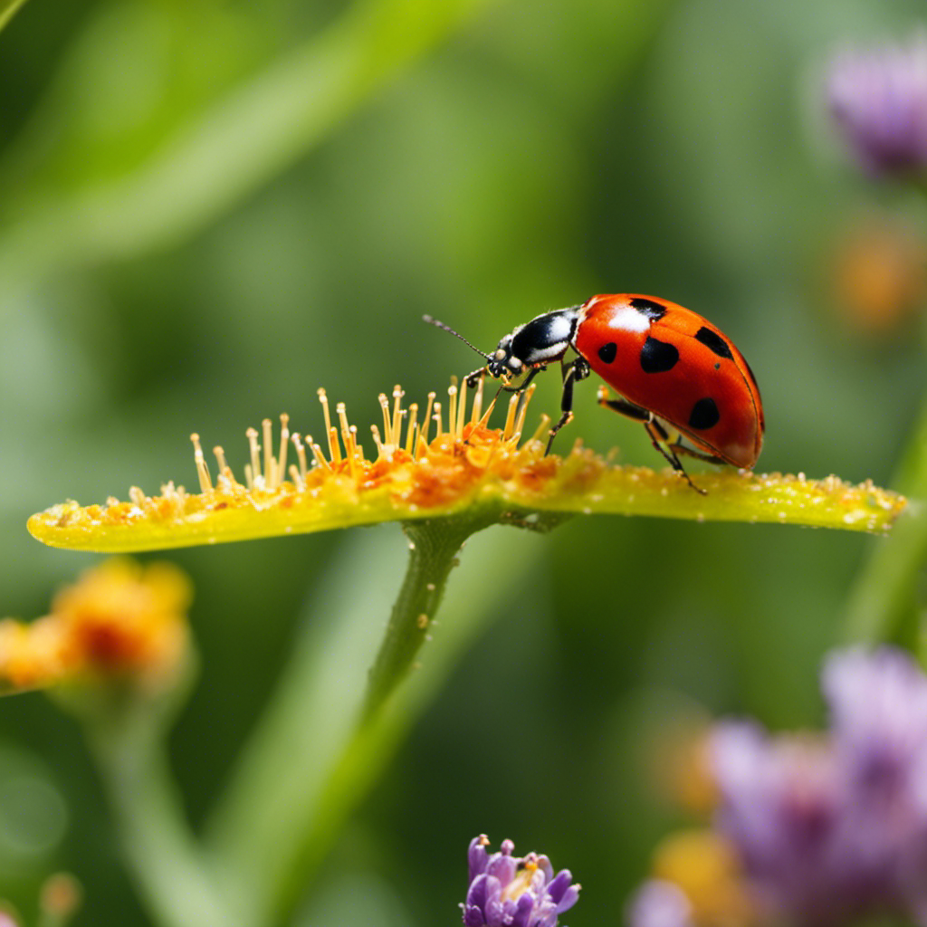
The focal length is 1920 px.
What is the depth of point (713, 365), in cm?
6.3
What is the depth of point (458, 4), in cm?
7.1
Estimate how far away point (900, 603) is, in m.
0.068
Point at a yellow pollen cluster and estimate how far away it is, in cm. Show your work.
Pixel: (431, 484)
Edge pixels: (29, 523), (898, 497)
Size in the image = sqrt((898 - 29)^2 + (523 - 497)^2) = 869 px
Actual size: about 2.3 cm
Depth = focal length * actual size / size in the image = 1920 * 2.3 / 869 = 5.1 cm
